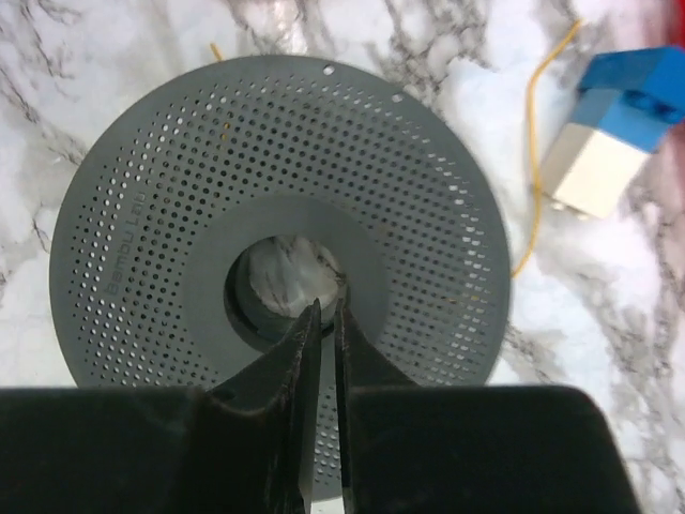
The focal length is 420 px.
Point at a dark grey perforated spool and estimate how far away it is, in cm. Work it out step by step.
Location: (250, 149)
Opposite edges: (58, 223), (500, 219)
Apparent size = √((500 - 58)² + (223 - 219)²) = 442 px
Real size ≈ 18.6 cm
Depth = focal length × real size / apparent size = 420 × 18.6 / 442 = 17.7 cm
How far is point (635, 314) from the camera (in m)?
0.26
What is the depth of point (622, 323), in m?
0.26
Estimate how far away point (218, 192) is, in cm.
17.3
